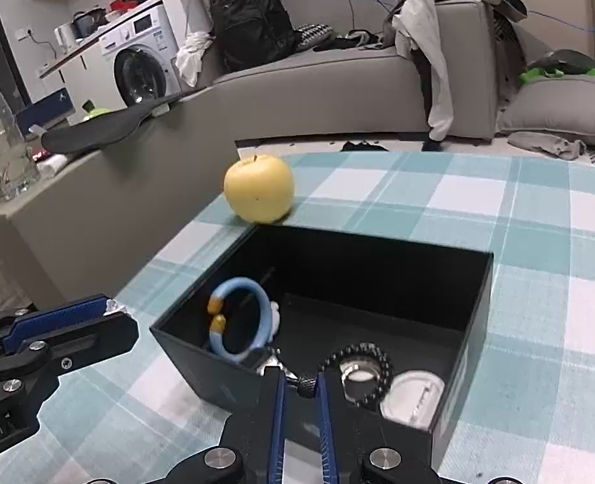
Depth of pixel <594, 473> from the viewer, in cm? approx. 14.3 cm
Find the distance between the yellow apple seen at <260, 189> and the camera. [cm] approx. 40.2 cm
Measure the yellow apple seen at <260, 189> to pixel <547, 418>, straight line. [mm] approx. 326 mm
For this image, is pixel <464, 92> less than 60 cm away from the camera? no
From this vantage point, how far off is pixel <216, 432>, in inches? approx. 9.3 in
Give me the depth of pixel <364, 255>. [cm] approx. 25.8 cm
